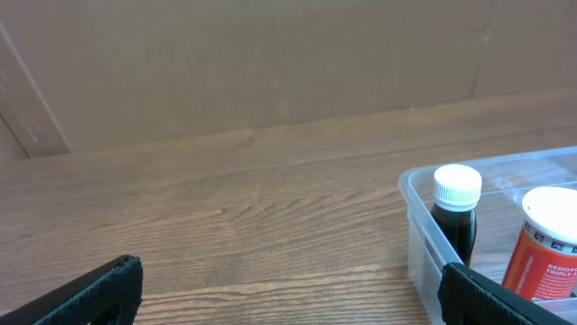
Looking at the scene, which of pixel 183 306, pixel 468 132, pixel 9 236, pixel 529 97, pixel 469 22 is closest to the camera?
pixel 183 306

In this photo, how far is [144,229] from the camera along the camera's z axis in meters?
0.39

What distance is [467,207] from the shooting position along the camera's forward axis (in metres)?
0.21

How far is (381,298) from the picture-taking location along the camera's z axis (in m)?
0.27

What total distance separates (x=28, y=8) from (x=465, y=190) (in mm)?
655

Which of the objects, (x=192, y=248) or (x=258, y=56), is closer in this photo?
(x=192, y=248)

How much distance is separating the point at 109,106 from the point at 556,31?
0.82 m

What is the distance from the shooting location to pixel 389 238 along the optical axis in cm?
32.5

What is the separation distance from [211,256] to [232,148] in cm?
25.1

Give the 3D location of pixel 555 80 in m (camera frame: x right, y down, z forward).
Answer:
(0.518, -0.159, 0.598)

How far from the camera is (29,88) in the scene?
560 mm

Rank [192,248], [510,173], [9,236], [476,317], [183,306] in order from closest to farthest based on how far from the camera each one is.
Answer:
[476,317]
[510,173]
[183,306]
[192,248]
[9,236]

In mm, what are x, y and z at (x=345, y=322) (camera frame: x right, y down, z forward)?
(46, 130, 253)

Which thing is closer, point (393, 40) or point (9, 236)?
point (9, 236)

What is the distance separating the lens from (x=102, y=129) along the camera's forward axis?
60.9 cm

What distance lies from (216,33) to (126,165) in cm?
27.8

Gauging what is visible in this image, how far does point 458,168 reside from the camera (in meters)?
0.22

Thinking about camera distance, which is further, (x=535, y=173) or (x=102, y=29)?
(x=102, y=29)

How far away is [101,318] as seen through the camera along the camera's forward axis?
0.08 metres

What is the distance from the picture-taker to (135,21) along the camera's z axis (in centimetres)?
51.0

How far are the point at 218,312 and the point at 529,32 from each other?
0.67 m

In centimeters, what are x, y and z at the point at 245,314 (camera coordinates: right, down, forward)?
(-3.8, 13.2, 27.1)

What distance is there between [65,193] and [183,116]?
232mm
